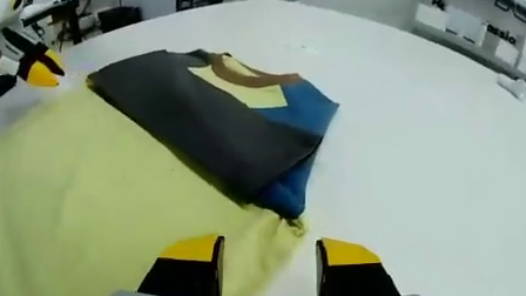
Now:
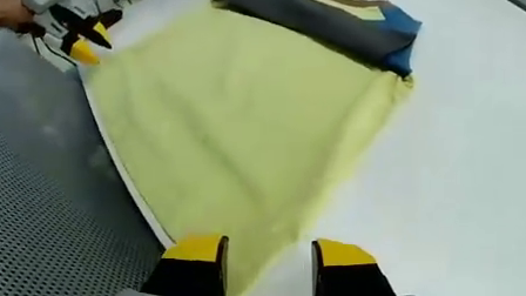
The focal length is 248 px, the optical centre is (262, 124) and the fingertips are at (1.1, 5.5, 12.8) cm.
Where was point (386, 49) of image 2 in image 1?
[271, 172]
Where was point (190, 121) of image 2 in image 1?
[23, 273]
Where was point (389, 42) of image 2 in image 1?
[278, 156]
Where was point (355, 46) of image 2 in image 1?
[224, 169]
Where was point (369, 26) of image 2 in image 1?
[260, 121]
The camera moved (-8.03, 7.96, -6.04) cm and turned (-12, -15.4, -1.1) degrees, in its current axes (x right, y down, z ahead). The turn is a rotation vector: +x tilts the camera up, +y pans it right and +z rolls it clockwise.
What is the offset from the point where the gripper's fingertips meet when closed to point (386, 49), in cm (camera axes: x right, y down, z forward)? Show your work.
Same point in image 1: (271, 172)
Lens distortion: too large to triangulate
Estimated depth ≈ 23.4 cm
Right of the camera ≈ 13.4 cm
Down from the camera ≈ -8.0 cm
From the fingertips = (right, down, depth) − fingertips = (13.4, -8.0, 23.4) − (1.1, 5.5, 12.8) = (12.3, -13.5, 10.6) cm
Between the fingers? no
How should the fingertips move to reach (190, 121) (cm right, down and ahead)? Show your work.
Same point in image 1: (23, 273)
Lens distortion: too large to triangulate
Estimated depth ≈ 21.0 cm
Right of the camera = (x − centre x) × depth / focal length = (190 − 262) × 21.0 / 248 = -6.1 cm
Down from the camera = (y − centre y) × depth / focal length = (121 − 124) × 21.0 / 248 = -0.3 cm
From the fingertips = (right, down, depth) − fingertips = (-6.1, -0.3, 21.0) − (1.1, 5.5, 12.8) = (-7.2, -5.8, 8.2) cm
Between the fingers? no
